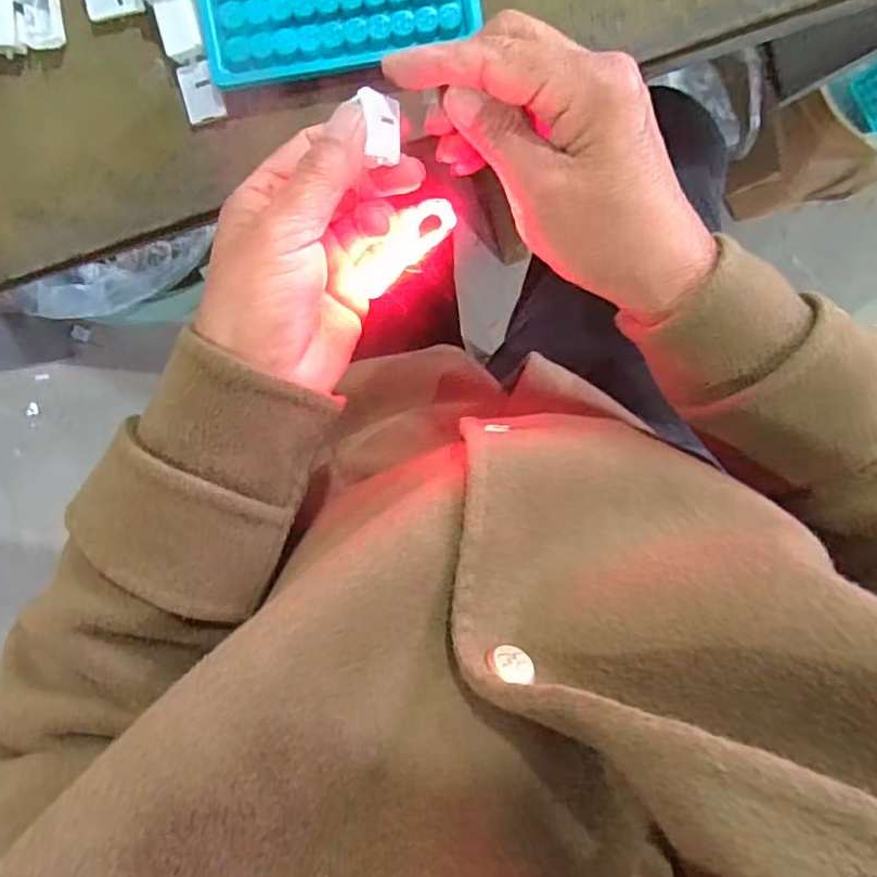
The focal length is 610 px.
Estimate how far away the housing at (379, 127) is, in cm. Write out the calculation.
Endpoints: (370, 87), (385, 167)
Physical size ≈ 3.3 cm
Size in the image = √((385 - 370)² + (167 - 87)²) = 81 px
Depth = focal length × physical size / size in the image = 610 × 3.3 / 81 = 24.9 cm
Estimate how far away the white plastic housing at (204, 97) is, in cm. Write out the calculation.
Endpoints: (192, 63), (210, 123)
Physical size ≈ 3.0 cm
Size in the image = √((210 - 192)² + (123 - 63)²) = 63 px
Depth = focal length × physical size / size in the image = 610 × 3.0 / 63 = 29.0 cm
